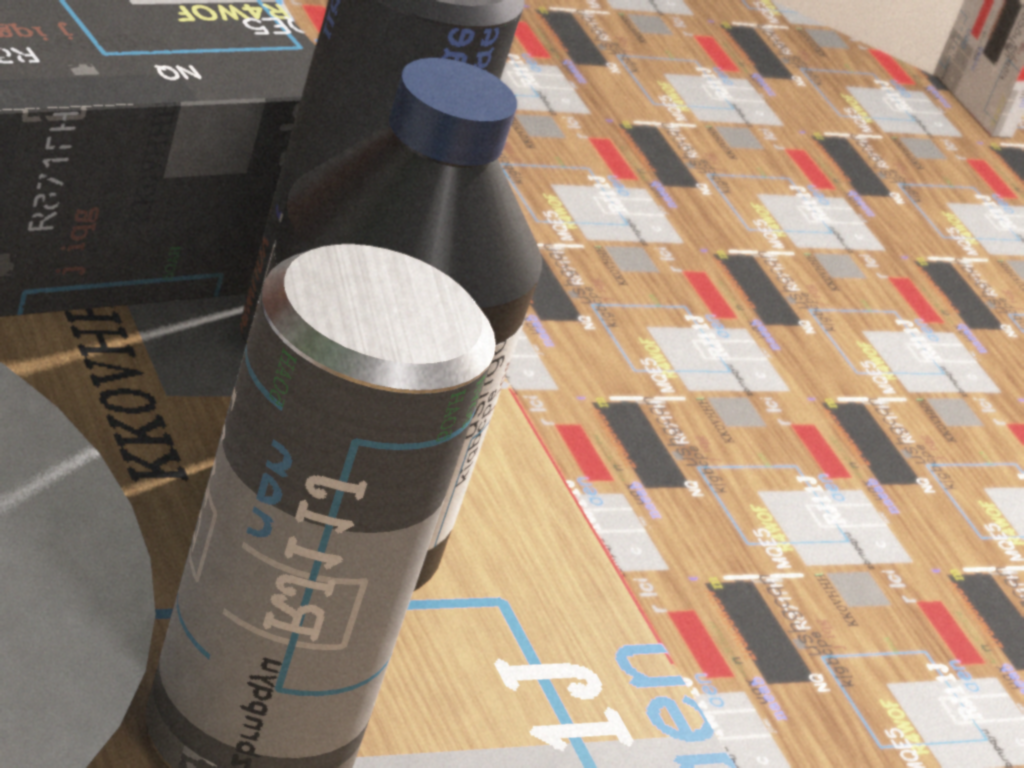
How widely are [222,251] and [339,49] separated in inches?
3.86

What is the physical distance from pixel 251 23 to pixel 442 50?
0.112 meters

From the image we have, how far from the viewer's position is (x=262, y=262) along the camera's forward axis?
0.762 m

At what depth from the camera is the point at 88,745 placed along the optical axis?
0.594 m

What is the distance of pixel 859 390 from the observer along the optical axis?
2582 millimetres

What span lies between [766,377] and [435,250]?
193.0cm

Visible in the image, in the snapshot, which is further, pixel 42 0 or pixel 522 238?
pixel 42 0

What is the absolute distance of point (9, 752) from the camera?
59.2cm

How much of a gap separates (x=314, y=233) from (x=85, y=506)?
95mm

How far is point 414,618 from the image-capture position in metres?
0.697

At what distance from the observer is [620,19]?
3140 millimetres

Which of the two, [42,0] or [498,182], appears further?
[42,0]

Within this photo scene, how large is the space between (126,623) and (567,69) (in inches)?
94.31

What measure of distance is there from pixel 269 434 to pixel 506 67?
94.98 inches

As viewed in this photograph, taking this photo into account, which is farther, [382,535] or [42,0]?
[42,0]

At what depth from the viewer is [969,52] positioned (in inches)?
126.14

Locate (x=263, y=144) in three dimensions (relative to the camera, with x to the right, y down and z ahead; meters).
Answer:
(-0.074, -0.071, 0.768)

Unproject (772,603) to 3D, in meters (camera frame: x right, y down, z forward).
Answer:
(0.227, 0.191, 2.245)

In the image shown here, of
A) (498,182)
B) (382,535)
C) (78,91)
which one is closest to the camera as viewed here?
(382,535)

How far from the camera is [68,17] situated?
0.764 m

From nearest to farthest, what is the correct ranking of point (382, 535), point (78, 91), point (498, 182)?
point (382, 535), point (498, 182), point (78, 91)

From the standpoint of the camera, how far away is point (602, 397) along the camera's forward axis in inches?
95.94

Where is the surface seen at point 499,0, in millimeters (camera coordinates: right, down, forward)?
(-3, -106, 710)
